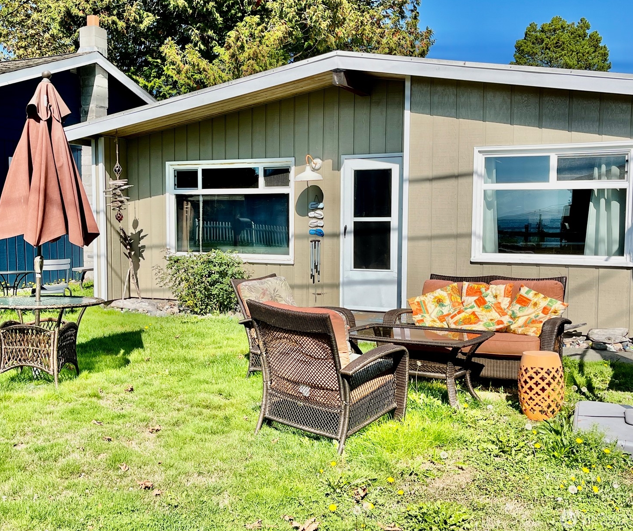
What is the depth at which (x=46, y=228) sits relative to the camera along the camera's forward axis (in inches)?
193

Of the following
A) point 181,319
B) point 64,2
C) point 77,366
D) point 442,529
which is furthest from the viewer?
point 64,2

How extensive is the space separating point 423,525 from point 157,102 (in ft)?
23.6

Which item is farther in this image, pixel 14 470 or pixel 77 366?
pixel 77 366

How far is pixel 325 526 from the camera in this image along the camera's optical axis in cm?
276

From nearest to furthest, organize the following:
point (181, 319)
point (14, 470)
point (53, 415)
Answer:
point (14, 470)
point (53, 415)
point (181, 319)

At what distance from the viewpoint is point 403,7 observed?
19.4m

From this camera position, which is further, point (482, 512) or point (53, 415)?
point (53, 415)

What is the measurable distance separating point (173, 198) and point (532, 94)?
547 cm

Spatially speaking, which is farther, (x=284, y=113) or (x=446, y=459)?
(x=284, y=113)

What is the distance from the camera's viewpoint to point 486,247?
693 centimetres

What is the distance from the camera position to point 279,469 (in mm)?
3337

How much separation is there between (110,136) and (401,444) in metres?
7.35

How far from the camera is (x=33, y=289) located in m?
8.60

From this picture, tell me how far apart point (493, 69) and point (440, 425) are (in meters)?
4.16

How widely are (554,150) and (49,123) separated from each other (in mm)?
5064

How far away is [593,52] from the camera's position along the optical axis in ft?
83.3

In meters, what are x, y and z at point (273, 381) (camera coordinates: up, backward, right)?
(-0.75, -3.86, -0.28)

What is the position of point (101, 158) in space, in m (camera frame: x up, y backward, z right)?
(1.63, -9.16, -3.30)

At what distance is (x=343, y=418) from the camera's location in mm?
3525

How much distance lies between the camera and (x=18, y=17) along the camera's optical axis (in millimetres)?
20156

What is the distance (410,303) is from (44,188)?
3469 millimetres

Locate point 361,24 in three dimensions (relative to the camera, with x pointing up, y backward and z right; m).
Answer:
(6.92, -17.14, 1.29)
